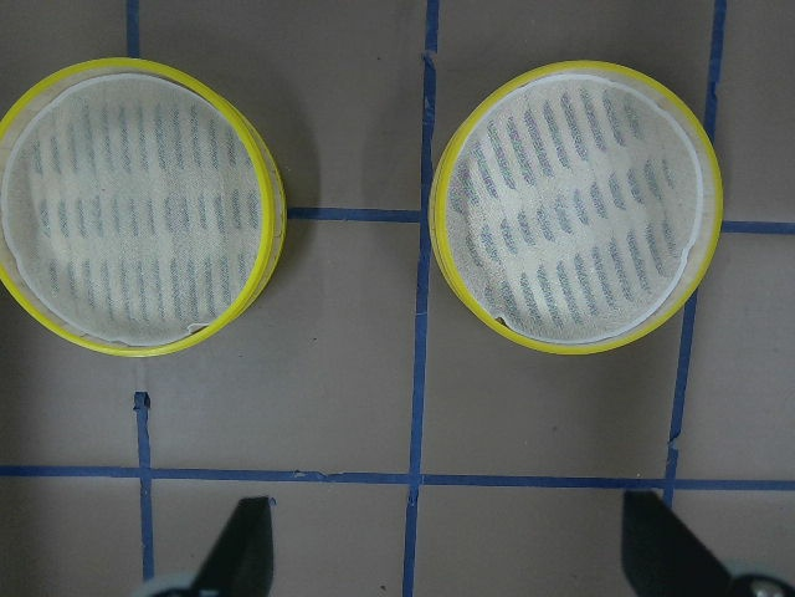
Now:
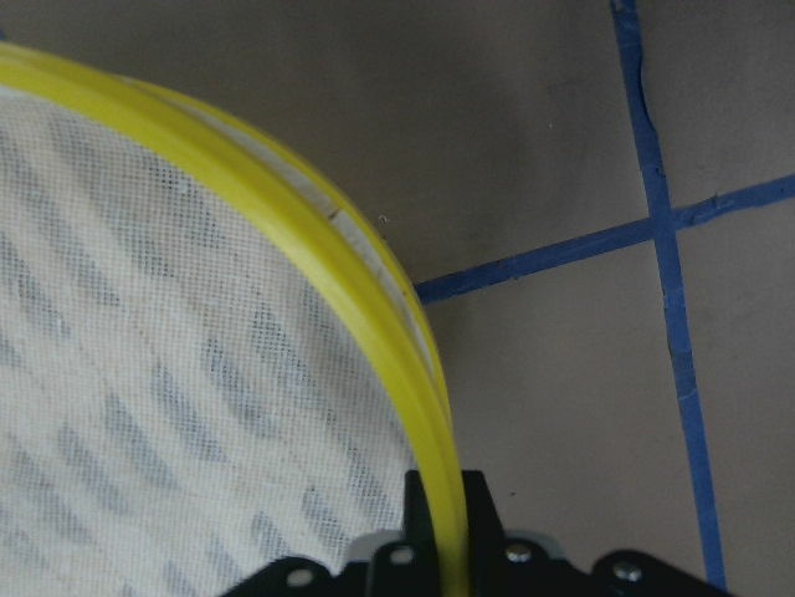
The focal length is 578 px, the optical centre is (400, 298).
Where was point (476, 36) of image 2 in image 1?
[354, 97]
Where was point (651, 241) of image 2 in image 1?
[417, 223]
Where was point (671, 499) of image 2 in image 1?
[400, 370]
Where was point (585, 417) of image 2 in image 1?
[363, 306]
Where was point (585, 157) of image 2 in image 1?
[393, 170]
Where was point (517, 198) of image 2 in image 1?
[355, 180]
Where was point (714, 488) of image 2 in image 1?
[425, 372]
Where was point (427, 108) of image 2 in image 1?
[322, 123]
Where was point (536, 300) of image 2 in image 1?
[352, 234]
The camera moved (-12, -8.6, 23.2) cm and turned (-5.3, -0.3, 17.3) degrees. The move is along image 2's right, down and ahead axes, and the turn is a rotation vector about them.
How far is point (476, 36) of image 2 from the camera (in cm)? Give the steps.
Match in image 1: (354, 97)
Lens distortion: small
Without the rotation = (354, 97) rotated by (5.3, 0.3, -17.3) degrees = (287, 59)
Shift in x = 287 − 476 = -189 px
Pixels from centre = 287 − 400 = -113 px
Depth = (focal length × move right − pixels from centre × move ahead) / shift = (578 × (-12) − (-113) × 23.2) / (-189) = (-6936 − (-2621.6)) / (-189) = -4314.4 / (-189) = 22.8 cm
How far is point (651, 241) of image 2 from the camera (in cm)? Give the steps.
Match in image 1: (417, 223)
Lens distortion: small
Without the rotation = (417, 223) rotated by (5.3, 0.3, -17.3) degrees = (389, 166)
Shift in x = 389 − 651 = -262 px
Pixels from centre = 389 − 400 = -11 px
Depth = (focal length × move right − pixels from centre × move ahead) / shift = (578 × (-12) − (-11) × 23.2) / (-262) = (-6936 − (-255.2)) / (-262) = -6680.8 / (-262) = 25.5 cm
